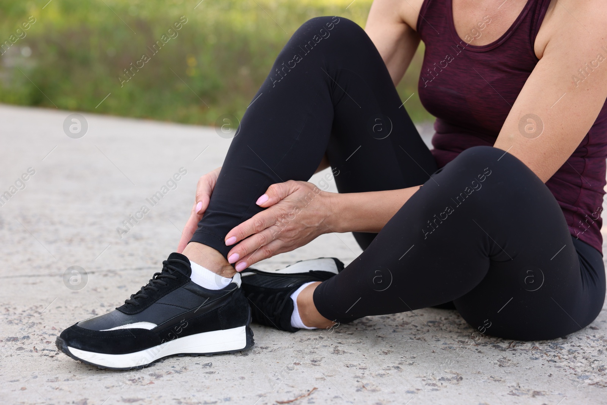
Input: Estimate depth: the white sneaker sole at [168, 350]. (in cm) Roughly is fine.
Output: 109 centimetres
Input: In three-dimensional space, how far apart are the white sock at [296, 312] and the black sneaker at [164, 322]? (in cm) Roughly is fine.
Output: 21 centimetres
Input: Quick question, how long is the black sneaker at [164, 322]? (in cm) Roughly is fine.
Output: 26 centimetres
